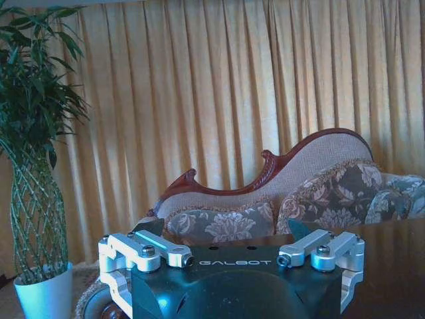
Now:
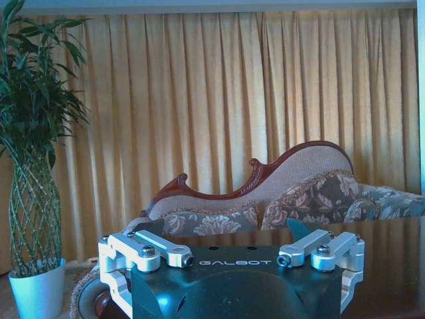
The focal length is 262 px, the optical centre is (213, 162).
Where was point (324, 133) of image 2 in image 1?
[338, 120]
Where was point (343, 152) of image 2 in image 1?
[362, 139]
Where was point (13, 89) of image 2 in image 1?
[6, 85]
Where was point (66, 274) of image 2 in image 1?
[75, 277]
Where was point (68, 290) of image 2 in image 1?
[77, 294]
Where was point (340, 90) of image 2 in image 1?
[354, 74]
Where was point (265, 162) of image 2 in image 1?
[278, 153]
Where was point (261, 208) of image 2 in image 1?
[276, 203]
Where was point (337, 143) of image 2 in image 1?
[354, 130]
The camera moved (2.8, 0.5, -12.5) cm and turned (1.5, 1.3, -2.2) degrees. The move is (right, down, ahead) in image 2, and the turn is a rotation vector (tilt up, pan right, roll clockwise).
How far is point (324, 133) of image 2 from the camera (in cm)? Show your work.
In image 1: (338, 120)
Lens distortion: small
Without the rotation = (338, 120) rotated by (-1.5, -1.3, 2.2) degrees = (332, 132)
Shift in x = 332 − 324 = 8 px, too small to triangulate
Depth by eye ≈ 268.3 cm
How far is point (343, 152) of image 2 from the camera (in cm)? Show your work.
In image 1: (362, 139)
Lens distortion: small
Without the rotation = (362, 139) rotated by (-1.5, -1.3, 2.2) degrees = (355, 152)
Shift in x = 355 − 343 = 12 px
Pixels from centre = 355 − 213 = 142 px
Depth = (focal length × move right − pixels from centre × move ahead) ÷ shift = (262 × 2.8 − 142 × (-12.5)) ÷ 12 = (733.6 − (-1775)) ÷ 12 = 2508.6 ÷ 12 = 209.0 cm
